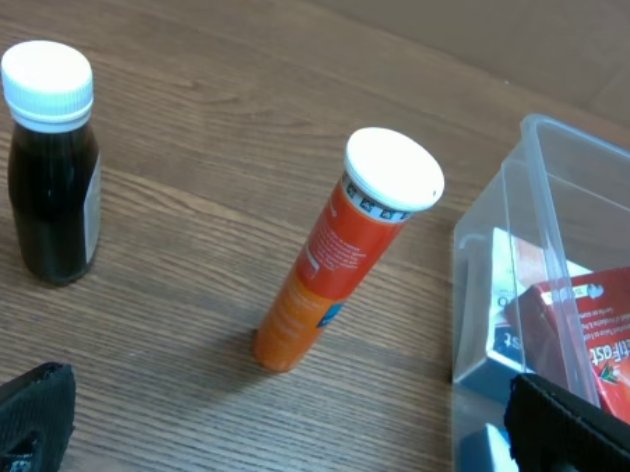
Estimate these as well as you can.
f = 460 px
fingertip approach offset of the container at (581, 212):
8.9 inches
remaining fingertip advance to the bottle at (46, 70):
3.8 inches
the bottle at (46, 70) left/right of gripper:
left
lateral gap from the gripper to the container at (581, 212):
8.3 inches to the right
